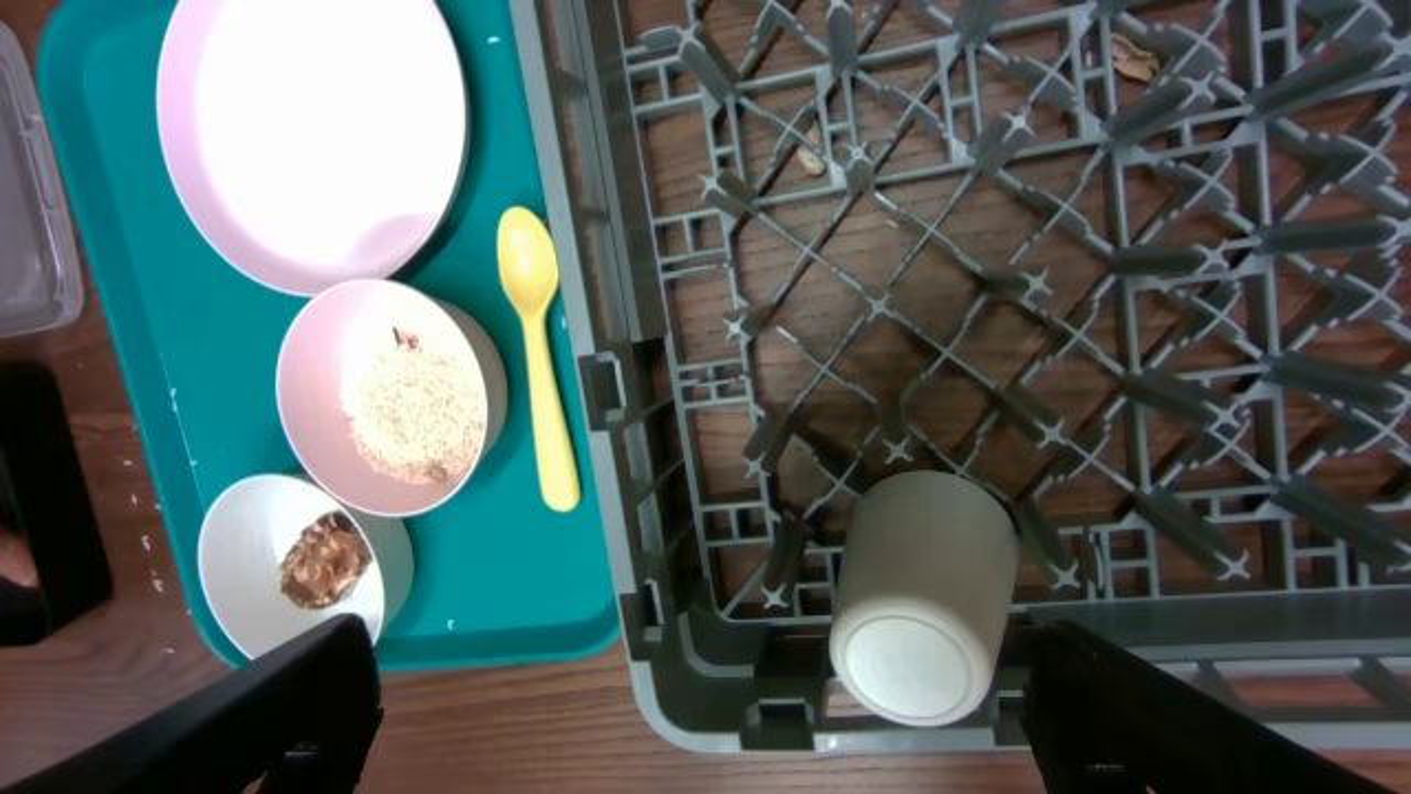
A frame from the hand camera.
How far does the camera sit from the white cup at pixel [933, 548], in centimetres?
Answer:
Around 27 centimetres.
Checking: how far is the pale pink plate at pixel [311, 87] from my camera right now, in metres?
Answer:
Around 0.38 metres.
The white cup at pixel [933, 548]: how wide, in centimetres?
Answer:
Around 6 centimetres.
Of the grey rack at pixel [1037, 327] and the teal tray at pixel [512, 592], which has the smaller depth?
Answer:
The grey rack.
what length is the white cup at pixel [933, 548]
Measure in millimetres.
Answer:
Around 103 millimetres.
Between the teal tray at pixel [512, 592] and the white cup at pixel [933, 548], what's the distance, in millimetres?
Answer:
Around 248 millimetres.
